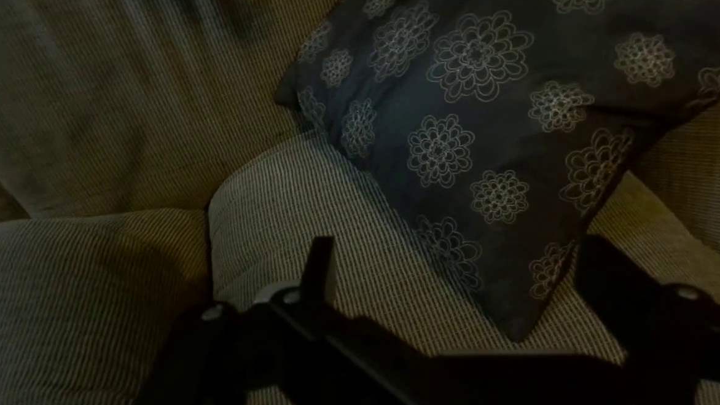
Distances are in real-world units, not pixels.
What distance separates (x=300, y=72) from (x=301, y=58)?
0.072 ft

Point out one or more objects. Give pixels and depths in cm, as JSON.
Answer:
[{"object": "dark grey pillow", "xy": [493, 129], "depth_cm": 42.3}]

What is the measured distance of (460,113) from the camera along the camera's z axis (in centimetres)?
44.0

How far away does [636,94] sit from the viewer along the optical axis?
0.399 meters

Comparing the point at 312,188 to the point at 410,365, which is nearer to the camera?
the point at 410,365

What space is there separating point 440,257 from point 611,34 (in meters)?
0.267

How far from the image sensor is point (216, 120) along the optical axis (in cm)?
66.7

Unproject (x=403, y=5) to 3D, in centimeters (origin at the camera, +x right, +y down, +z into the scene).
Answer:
(5.4, -24.1, 54.9)

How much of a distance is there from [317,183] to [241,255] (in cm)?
13.6

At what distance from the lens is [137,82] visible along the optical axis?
61.7 centimetres

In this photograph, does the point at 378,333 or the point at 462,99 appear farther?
the point at 462,99

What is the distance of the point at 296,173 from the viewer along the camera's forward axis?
629 millimetres

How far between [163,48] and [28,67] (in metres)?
0.160

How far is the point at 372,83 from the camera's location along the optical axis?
534 millimetres

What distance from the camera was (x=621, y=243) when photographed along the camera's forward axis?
49.0 cm

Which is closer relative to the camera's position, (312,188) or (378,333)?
(378,333)

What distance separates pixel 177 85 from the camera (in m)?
0.631

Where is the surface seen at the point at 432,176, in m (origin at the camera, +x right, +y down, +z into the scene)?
(0.074, -0.027, 0.455)
